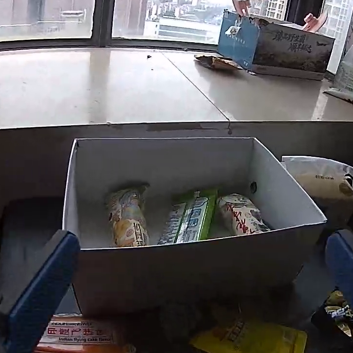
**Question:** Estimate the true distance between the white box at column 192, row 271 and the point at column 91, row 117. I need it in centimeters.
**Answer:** 28.2

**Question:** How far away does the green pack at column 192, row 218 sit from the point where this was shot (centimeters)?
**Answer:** 42.9

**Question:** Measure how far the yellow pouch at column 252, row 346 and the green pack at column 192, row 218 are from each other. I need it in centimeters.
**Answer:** 20.2

